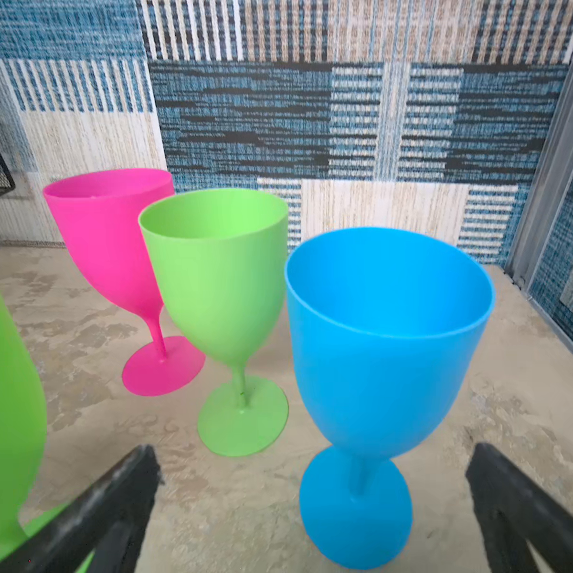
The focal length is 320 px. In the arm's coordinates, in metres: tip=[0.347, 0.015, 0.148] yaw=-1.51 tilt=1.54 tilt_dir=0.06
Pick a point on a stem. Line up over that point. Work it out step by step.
Stem: pixel (237, 368)
Going straight down, the gripper lands: below the image
Error right in the image ≈ -0.052 m
Error up in the image ≈ 0.119 m
Image right, in the arm's axes = (cos(yaw), sin(yaw)) = (cos(-1.51), sin(-1.51)) = (0.061, -0.998)
Image up, in the arm's axes = (-sin(yaw), cos(yaw)) = (0.998, 0.061)
Move = error right × image right + error up × image up = -0.052 × (0.061, -0.998) + 0.119 × (0.998, 0.061) = (0.116, 0.059) m
Target = tip + move = (0.347, 0.015) + (0.116, 0.059) = (0.463, 0.074) m
Length of the move = √(0.116² + 0.059²) = 0.130 m
Lined up already (within 0.02 m)? 0.130 ≥ 0.02, so no
